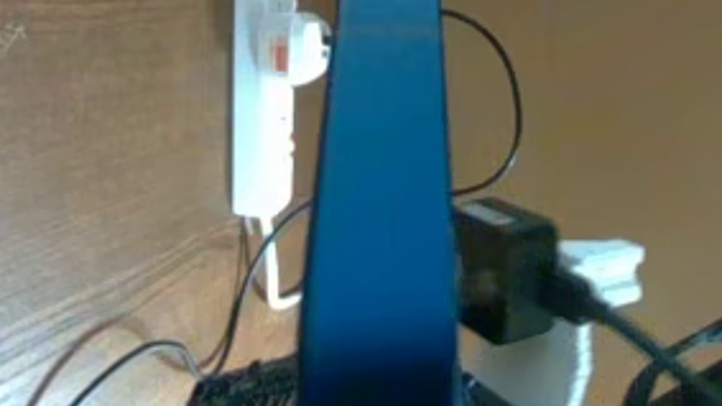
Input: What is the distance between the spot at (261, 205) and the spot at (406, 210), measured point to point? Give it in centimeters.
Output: 55.7
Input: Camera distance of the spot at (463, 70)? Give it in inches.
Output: 37.2
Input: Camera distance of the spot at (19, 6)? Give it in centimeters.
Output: 38.3
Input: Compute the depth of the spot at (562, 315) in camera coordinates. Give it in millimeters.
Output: 276
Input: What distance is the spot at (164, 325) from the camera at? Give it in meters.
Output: 0.543
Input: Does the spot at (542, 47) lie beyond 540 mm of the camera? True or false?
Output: True
